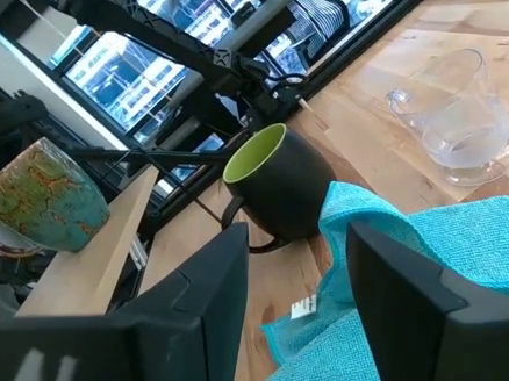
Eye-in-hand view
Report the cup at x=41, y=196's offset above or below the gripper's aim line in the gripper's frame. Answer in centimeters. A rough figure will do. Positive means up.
-10

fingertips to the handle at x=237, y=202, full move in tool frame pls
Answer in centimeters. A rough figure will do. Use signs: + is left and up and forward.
(+4, -10, +24)

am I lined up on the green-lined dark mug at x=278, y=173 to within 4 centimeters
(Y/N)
N

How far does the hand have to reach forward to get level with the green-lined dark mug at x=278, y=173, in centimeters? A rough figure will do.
24

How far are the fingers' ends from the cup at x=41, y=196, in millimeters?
370

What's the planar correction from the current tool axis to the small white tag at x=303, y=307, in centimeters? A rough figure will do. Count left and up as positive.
(-2, -16)

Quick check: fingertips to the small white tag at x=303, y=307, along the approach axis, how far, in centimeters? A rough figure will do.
16

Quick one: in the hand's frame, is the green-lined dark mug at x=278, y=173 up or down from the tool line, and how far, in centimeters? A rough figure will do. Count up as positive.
-7

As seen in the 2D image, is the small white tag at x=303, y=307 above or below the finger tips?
below

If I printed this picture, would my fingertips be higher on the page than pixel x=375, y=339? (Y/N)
Y

